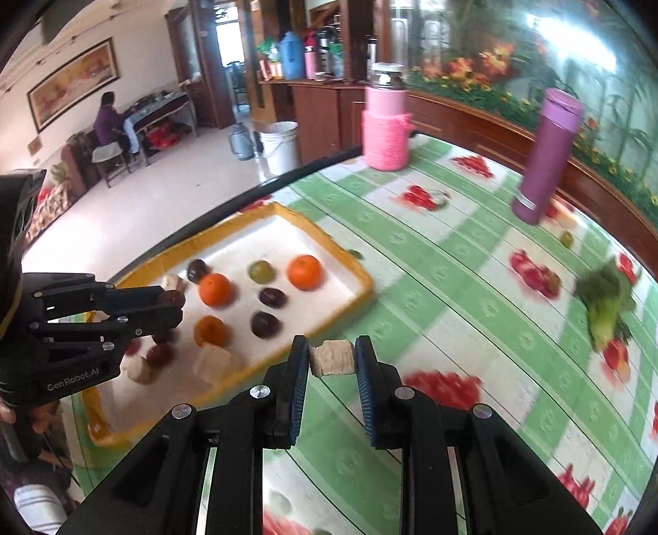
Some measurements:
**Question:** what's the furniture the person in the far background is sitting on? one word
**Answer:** Chair

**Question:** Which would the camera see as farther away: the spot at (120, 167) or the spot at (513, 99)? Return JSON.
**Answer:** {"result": "spot at (120, 167)"}

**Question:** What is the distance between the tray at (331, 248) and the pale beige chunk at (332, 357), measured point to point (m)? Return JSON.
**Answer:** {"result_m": 0.145}

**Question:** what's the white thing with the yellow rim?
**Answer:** It's a tray with pieces of food on it.

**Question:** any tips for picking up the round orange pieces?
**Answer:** Grip them gently around the middle so they don't get squashed or roll away.

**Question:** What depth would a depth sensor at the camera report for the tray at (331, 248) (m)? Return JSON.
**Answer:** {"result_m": 0.245}

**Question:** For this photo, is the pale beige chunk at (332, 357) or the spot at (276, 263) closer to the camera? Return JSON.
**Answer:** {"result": "pale beige chunk at (332, 357)"}

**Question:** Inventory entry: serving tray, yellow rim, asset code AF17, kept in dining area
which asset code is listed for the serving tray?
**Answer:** Asset code AF17

